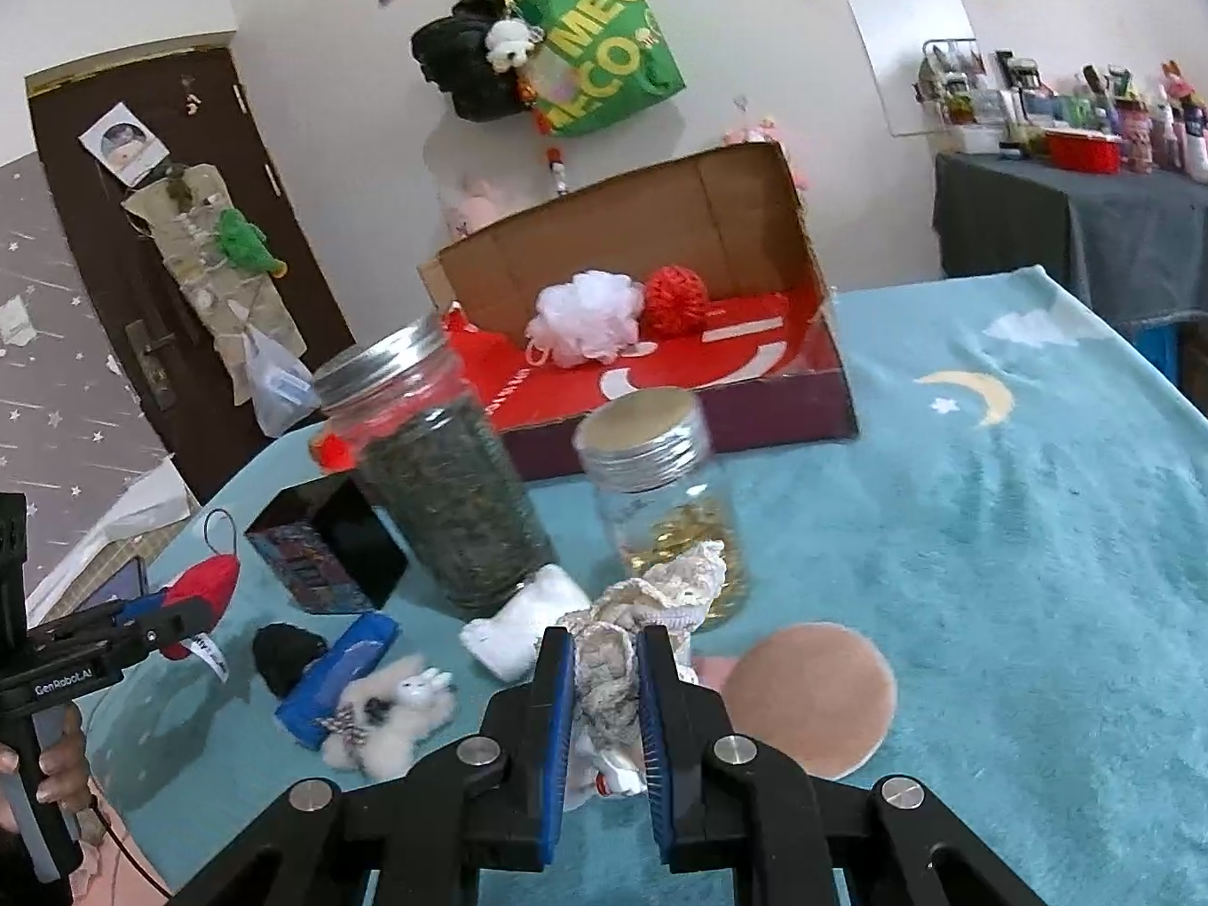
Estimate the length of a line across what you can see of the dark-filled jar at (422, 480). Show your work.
True size ≈ 5.5 cm
Edge pixels: (378, 503), (500, 440)
Size in pixels = sqrt((500 - 378)^2 + (503 - 440)^2) = 137 px
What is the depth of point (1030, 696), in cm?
11.6
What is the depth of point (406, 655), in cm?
23.7
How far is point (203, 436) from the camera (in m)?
1.206
